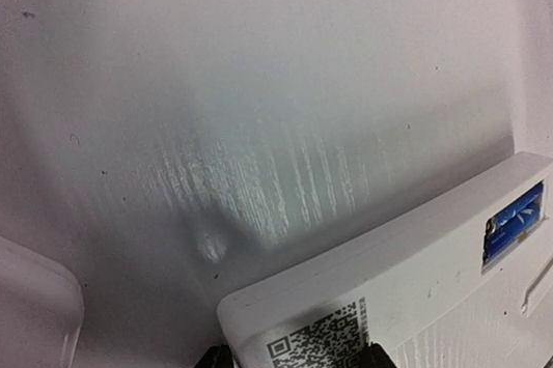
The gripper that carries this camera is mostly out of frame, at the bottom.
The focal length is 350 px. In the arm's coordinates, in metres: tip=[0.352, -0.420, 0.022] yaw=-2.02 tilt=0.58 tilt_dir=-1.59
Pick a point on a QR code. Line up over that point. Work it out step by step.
QR code: at (321, 350)
Going straight down, the gripper lands at: (293, 364)
Gap right in the image ~ 0.002 m
Gap up in the image ~ 0.012 m
Image right, in the arm's axes = (cos(yaw), sin(yaw)) = (cos(-2.02), sin(-2.02)) = (-0.434, -0.901)
Image up, in the arm's axes = (-sin(yaw), cos(yaw)) = (0.901, -0.434)
Move = gap right * image right + gap up * image up = 0.002 * (-0.434, -0.901) + 0.012 * (0.901, -0.434) = (0.010, -0.007) m
Target = tip + move = (0.352, -0.420) + (0.010, -0.007) = (0.362, -0.427) m
Length of the move = sqrt(0.010**2 + (-0.007)**2) = 0.012 m
Lined up before the move (within 0.02 m)? 0.012 < 0.02, so yes
